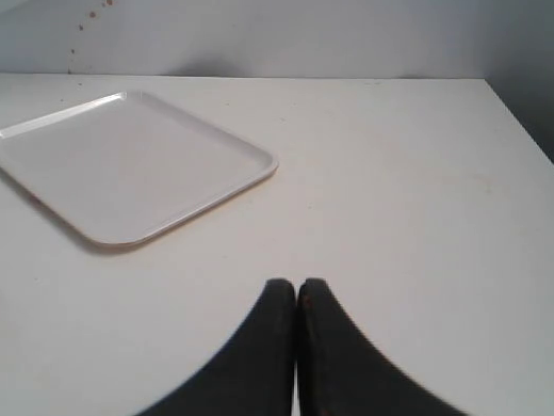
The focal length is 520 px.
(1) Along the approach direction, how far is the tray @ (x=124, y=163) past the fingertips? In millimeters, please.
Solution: 400
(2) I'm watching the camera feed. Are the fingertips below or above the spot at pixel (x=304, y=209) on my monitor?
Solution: below
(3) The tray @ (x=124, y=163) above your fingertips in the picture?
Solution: yes
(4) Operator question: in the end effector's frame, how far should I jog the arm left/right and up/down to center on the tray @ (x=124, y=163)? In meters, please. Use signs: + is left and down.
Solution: (0.16, 0.08)
